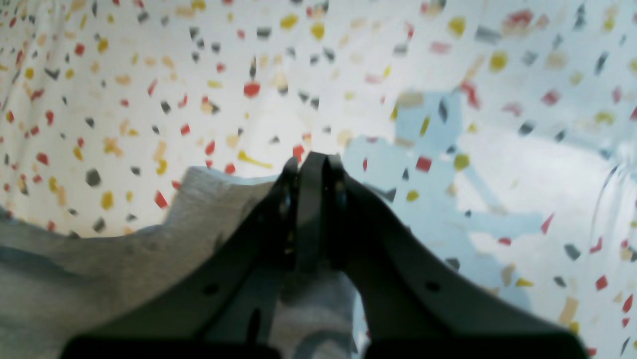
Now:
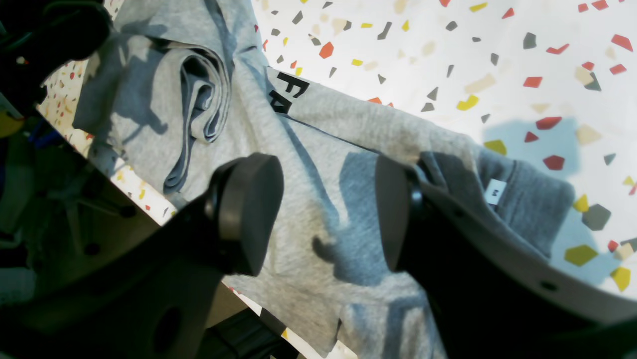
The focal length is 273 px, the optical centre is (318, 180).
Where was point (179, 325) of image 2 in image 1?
on the gripper
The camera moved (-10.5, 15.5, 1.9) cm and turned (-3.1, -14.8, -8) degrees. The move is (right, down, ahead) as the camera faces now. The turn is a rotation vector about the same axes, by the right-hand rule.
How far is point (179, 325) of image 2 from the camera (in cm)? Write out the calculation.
Same point in image 1: it moves with the camera, so can't triangulate
Depth by eye ~ 6.8 cm
